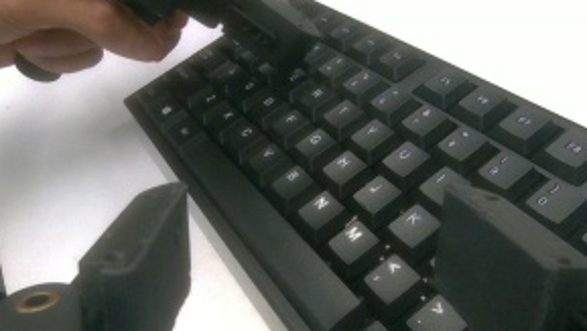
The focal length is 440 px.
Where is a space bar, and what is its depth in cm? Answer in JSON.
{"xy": [325, 303], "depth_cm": 14.3}
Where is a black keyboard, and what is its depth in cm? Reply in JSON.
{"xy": [317, 155], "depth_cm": 18.2}
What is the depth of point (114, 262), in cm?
6.8
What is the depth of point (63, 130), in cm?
28.1
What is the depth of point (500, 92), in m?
0.178
